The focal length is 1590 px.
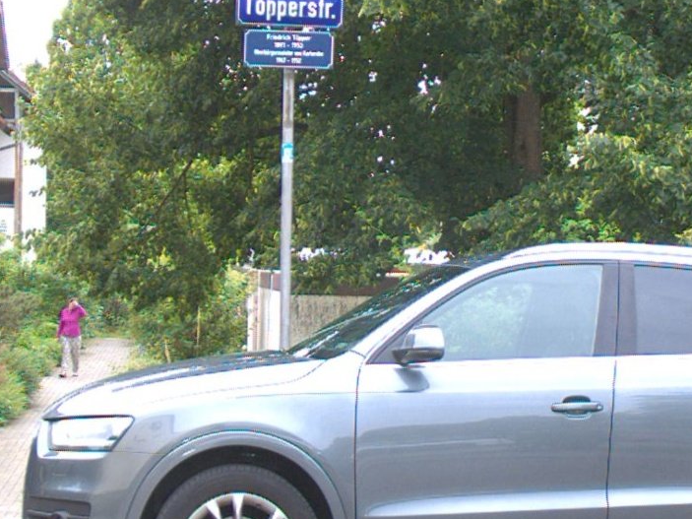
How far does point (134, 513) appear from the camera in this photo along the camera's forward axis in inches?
244

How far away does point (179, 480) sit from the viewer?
6.51 m

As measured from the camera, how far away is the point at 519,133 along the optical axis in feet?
42.7

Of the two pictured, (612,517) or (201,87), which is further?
(201,87)

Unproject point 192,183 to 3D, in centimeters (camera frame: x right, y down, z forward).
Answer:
(-146, -68, 1516)

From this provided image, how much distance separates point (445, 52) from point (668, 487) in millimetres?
6233

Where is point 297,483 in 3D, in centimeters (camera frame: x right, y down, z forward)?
(-20, 87, 651)

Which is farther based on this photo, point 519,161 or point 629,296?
point 519,161

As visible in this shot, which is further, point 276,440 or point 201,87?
point 201,87

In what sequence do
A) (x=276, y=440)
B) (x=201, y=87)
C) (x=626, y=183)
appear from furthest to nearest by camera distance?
(x=201, y=87)
(x=626, y=183)
(x=276, y=440)

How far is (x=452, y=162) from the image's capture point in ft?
43.4

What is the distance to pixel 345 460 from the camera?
20.5 feet

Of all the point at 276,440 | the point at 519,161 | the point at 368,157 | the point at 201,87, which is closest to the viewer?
the point at 276,440

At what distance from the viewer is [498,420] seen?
6.34m

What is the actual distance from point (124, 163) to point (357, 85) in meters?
2.58

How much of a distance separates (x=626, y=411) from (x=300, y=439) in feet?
4.35

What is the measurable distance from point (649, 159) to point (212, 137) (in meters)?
6.38

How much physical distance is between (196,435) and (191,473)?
0.33m

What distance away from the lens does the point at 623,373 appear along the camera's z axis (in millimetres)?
6414

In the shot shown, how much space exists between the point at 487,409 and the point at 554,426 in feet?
0.93

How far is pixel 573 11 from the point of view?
9507mm

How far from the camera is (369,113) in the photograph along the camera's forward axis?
489 inches

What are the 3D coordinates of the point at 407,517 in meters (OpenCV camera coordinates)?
(0.24, 0.97, 6.29)
